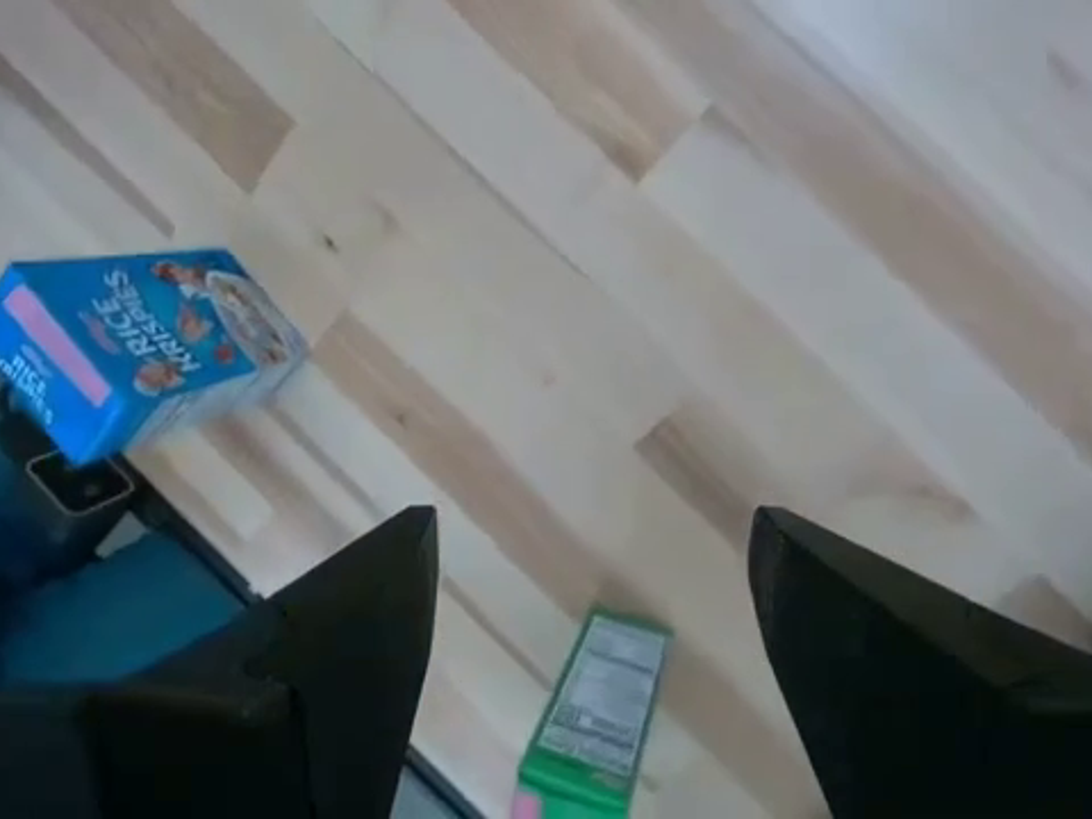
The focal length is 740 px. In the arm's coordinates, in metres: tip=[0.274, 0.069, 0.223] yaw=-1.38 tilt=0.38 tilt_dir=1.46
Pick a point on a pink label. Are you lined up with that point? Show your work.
Pink label: at (26, 308)
Spot straight below the gripper: (744, 334)
Gap right in the picture ~ -0.255 m
Gap up in the picture ~ 0.016 m
Picture right, in the arm's axes = (cos(yaw), sin(yaw)) = (cos(-1.38), sin(-1.38)) = (0.190, -0.982)
Picture up, in the arm's axes = (-sin(yaw), cos(yaw)) = (0.982, 0.190)
Move = gap right * picture right + gap up * picture up = -0.255 * (0.190, -0.982) + 0.016 * (0.982, 0.190) = (-0.033, 0.253) m
Target = tip + move = (0.274, 0.069) + (-0.033, 0.253) = (0.241, 0.322) m
Length of the move = sqrt((-0.033)**2 + 0.253**2) = 0.255 m
Lined up (within 0.02 m)? 0.255 >= 0.02, so no
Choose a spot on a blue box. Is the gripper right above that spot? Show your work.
Blue box: at (137, 342)
Spot straight below the gripper: (744, 334)
Gap right in the picture ~ -0.231 m
Gap up in the picture ~ 0.000 m
Picture right, in the arm's axes = (cos(yaw), sin(yaw)) = (cos(-1.38), sin(-1.38)) = (0.190, -0.982)
Picture up, in the arm's axes = (-sin(yaw), cos(yaw)) = (0.982, 0.190)
Move = gap right * picture right + gap up * picture up = -0.231 * (0.190, -0.982) + 0.000 * (0.982, 0.190) = (-0.044, 0.227) m
Target = tip + move = (0.274, 0.069) + (-0.044, 0.227) = (0.230, 0.296) m
Length of the move = sqrt((-0.044)**2 + 0.227**2) = 0.231 m
Lined up (within 0.02 m)? 0.231 >= 0.02, so no
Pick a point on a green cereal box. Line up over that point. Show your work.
Green cereal box: at (588, 747)
Spot straight below the gripper: (744, 334)
Gap right in the picture ~ -0.041 m
Gap up in the picture ~ -0.154 m
Picture right, in the arm's axes = (cos(yaw), sin(yaw)) = (cos(-1.38), sin(-1.38)) = (0.190, -0.982)
Picture up, in the arm's axes = (-sin(yaw), cos(yaw)) = (0.982, 0.190)
Move = gap right * picture right + gap up * picture up = -0.041 * (0.190, -0.982) + (-0.154) * (0.982, 0.190) = (-0.159, 0.011) m
Target = tip + move = (0.274, 0.069) + (-0.159, 0.011) = (0.115, 0.080) m
Length of the move = sqrt((-0.159)**2 + 0.011**2) = 0.159 m
Lined up already (within 0.02 m)? 0.159 >= 0.02, so no
